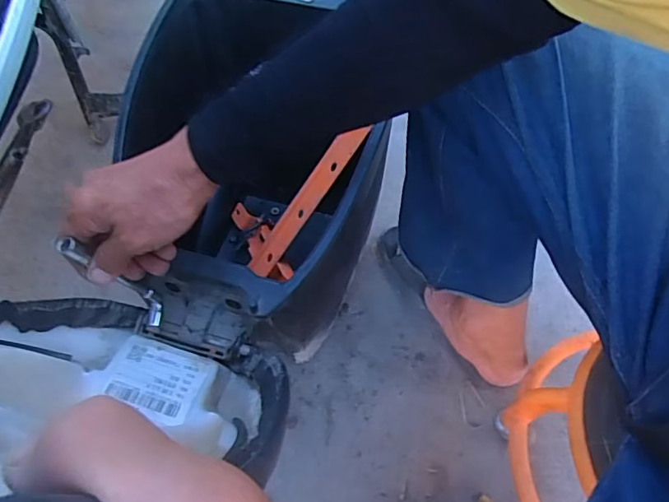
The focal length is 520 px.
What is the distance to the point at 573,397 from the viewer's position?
0.508 metres

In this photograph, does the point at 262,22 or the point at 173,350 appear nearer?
the point at 173,350

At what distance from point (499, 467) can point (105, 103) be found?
2.505ft

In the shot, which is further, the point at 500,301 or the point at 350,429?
the point at 350,429

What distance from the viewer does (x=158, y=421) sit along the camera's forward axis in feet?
1.401

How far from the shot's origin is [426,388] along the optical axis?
0.687 m

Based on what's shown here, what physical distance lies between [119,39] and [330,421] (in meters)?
0.796

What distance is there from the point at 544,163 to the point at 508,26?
129 mm

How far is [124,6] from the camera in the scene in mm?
1005

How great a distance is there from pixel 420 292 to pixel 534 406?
0.214m

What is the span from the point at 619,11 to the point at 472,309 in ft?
1.282

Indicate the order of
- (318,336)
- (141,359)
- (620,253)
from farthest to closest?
(318,336) > (141,359) > (620,253)

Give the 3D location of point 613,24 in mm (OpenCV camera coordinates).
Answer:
(158, -129, 293)

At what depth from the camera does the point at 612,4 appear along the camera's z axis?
0.277 meters

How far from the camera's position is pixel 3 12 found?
0.519m

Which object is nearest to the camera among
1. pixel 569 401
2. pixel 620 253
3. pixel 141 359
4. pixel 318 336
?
pixel 620 253

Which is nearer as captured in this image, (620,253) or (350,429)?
(620,253)

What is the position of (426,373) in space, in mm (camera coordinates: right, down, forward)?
(124, 165, 697)

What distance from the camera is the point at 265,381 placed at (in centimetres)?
43.7

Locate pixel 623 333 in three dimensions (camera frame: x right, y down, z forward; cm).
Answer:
(21.8, 6.2, 39.0)

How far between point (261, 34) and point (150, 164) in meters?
0.292

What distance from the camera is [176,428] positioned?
42.2cm

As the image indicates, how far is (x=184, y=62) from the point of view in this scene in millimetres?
562
